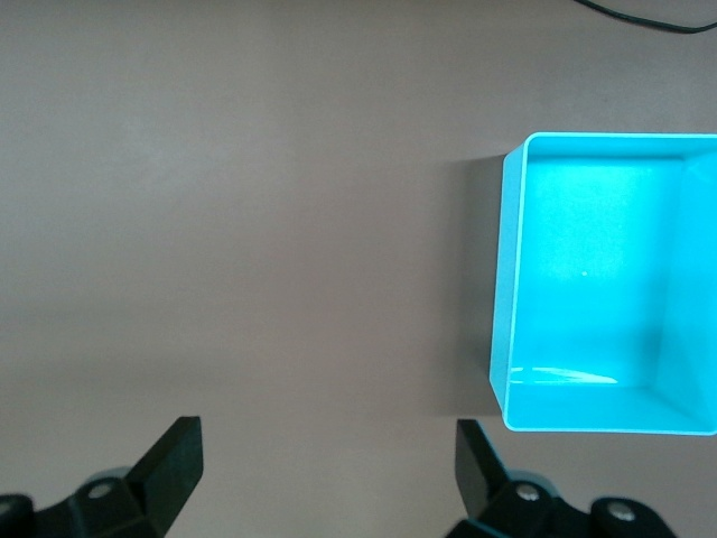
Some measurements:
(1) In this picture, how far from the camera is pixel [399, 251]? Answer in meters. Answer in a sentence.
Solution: From the lens, pixel [399, 251] is about 0.556 m away.
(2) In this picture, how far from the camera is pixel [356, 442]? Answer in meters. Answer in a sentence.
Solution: From the lens, pixel [356, 442] is about 0.596 m away.
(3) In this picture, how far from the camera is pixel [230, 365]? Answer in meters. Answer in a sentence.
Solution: From the lens, pixel [230, 365] is about 0.585 m away.
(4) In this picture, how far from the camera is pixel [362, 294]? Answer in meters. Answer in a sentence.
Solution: From the lens, pixel [362, 294] is about 0.566 m away.
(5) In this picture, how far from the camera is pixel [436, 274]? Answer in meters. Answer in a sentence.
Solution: From the lens, pixel [436, 274] is about 0.559 m away.
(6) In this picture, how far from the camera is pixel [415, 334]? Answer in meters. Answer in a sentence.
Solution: From the lens, pixel [415, 334] is about 0.571 m away.
